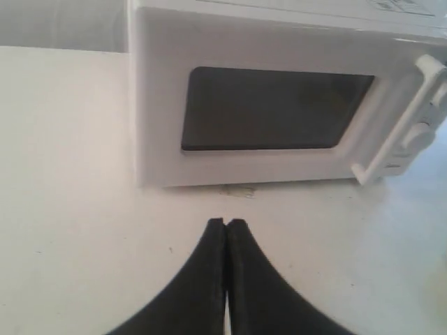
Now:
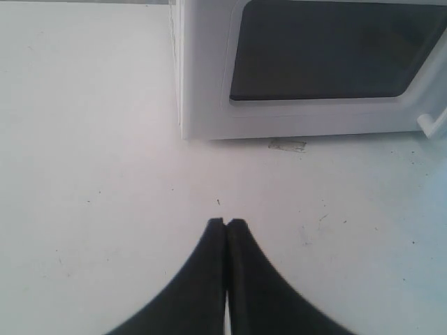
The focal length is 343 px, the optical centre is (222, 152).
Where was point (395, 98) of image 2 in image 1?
[330, 149]
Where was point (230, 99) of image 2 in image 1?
[182, 149]
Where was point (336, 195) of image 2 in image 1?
[281, 238]
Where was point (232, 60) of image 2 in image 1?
[183, 115]
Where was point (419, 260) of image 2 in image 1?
[356, 300]
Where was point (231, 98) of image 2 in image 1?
[183, 148]
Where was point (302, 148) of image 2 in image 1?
[252, 194]
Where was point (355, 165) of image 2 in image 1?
[299, 210]
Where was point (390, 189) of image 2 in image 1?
[330, 232]
